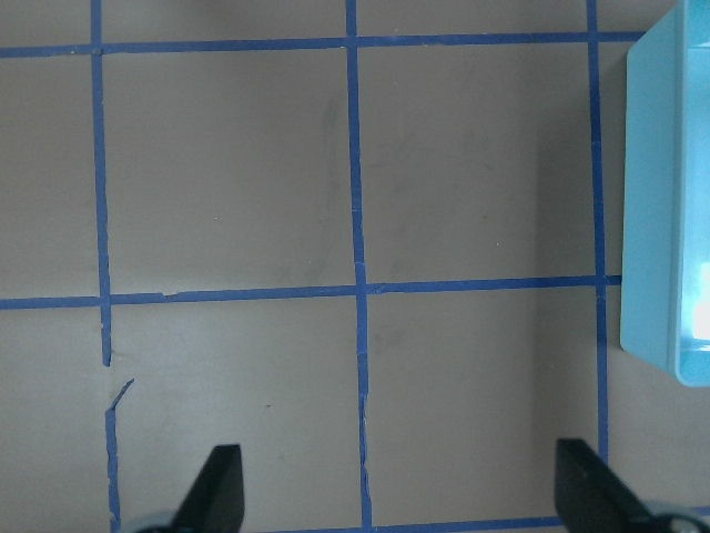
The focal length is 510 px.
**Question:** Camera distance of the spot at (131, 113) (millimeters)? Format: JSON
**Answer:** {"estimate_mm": 486}

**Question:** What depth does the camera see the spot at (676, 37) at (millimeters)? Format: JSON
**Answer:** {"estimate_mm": 419}

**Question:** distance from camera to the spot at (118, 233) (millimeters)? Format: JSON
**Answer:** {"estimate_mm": 489}

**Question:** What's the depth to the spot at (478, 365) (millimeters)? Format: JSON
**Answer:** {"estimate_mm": 505}

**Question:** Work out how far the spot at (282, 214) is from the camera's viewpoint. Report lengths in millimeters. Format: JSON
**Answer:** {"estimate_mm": 494}

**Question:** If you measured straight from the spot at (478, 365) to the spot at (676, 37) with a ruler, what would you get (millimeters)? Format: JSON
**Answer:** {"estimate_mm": 332}

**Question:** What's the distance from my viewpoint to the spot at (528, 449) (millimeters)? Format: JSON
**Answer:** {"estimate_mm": 508}

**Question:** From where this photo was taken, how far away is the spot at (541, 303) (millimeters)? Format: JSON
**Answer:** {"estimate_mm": 505}

